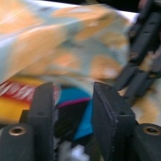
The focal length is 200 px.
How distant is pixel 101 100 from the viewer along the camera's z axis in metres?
0.091

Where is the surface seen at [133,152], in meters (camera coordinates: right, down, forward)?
(0.019, 0.025, 0.073)

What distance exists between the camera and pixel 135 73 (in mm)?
193

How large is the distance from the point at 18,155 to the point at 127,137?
0.130 feet

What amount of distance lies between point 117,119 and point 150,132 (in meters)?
0.012

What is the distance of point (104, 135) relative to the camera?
8.4cm

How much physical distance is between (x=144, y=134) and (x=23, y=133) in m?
0.041

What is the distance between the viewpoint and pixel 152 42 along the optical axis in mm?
199

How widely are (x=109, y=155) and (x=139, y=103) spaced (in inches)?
5.06

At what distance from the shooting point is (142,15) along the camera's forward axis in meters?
0.198

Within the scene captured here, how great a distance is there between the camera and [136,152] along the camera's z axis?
70mm

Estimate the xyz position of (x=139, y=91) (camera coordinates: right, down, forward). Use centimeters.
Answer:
(5.2, 1.0, 18.8)

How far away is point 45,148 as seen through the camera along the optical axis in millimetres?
75

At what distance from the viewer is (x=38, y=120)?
0.243 feet
